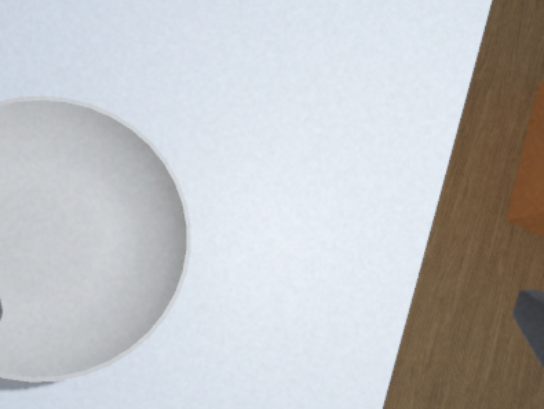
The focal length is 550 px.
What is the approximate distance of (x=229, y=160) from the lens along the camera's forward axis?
0.42 meters

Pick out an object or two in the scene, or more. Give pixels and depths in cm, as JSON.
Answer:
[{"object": "bowl", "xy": [44, 233], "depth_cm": 36.0}]

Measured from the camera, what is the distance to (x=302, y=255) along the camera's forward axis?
0.43 meters

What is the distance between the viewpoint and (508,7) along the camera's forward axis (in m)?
1.75

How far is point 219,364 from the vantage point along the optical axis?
38.9 cm

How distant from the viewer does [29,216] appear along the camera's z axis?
35.9cm

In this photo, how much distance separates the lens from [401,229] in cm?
46.0

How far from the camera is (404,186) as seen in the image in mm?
468
